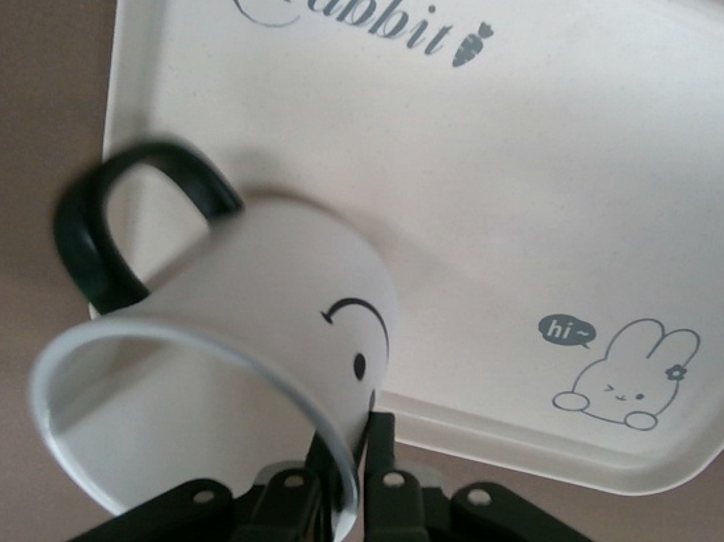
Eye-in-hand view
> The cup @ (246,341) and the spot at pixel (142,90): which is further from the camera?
Looks like the spot at pixel (142,90).
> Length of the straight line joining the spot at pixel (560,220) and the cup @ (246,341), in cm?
~13.9 centimeters
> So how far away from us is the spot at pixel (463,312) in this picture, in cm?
22.5 centimeters.
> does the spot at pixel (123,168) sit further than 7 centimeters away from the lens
Yes.
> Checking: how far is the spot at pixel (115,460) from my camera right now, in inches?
Approximately 6.3 inches.
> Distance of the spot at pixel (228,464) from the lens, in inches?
Approximately 6.8 inches.
